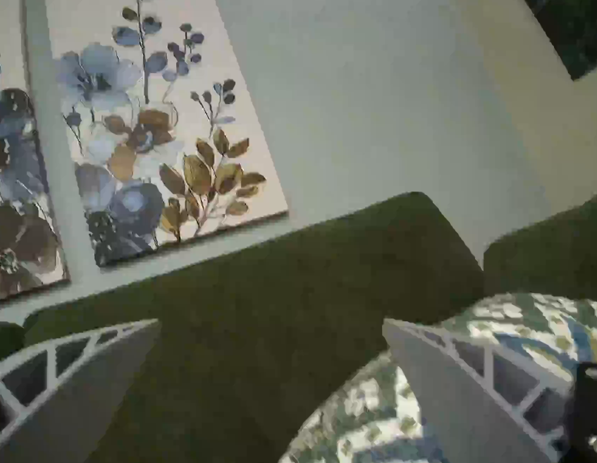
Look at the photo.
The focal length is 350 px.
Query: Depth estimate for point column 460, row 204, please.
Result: 135.1 centimeters
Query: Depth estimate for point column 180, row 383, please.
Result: 55.9 centimeters
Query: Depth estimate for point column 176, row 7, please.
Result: 114.8 centimeters
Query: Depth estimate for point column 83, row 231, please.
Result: 95.6 centimeters
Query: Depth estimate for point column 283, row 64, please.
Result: 125.1 centimeters
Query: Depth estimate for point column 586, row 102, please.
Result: 121.8 centimeters
